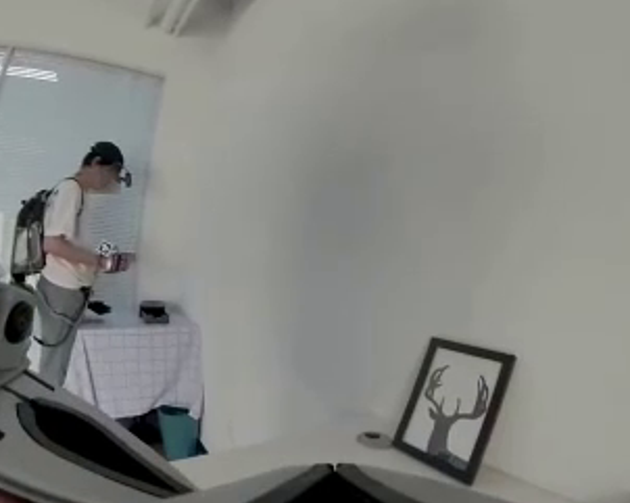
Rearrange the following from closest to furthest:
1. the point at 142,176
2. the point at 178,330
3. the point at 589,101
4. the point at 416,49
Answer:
the point at 589,101 < the point at 416,49 < the point at 178,330 < the point at 142,176

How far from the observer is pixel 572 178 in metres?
0.378

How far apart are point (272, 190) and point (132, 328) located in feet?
3.314

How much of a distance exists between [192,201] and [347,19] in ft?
4.397

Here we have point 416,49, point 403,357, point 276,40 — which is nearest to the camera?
point 403,357

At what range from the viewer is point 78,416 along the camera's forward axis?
0.108m

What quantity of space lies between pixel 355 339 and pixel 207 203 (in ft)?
4.085

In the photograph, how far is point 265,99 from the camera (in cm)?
124.7

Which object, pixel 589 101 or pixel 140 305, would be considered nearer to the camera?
pixel 589 101

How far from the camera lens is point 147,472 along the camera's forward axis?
0.104 m

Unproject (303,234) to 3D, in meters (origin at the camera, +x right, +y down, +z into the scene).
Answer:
(-0.032, -0.048, 0.893)

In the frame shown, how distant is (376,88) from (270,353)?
0.802 meters

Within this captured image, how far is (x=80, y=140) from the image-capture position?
5.919 feet

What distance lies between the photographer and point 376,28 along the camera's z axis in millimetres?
776

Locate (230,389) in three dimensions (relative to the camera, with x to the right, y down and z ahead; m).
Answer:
(-0.348, 0.540, 1.165)

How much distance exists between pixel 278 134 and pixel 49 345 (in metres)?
1.428

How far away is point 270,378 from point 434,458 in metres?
0.642

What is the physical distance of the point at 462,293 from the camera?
49.5 cm

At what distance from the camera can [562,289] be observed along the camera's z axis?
0.368 metres

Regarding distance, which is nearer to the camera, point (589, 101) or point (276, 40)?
point (589, 101)

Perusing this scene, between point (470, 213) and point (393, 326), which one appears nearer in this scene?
point (470, 213)

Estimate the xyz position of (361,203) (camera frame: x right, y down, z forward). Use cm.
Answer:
(10.6, -11.1, 72.4)

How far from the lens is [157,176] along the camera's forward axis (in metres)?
2.093
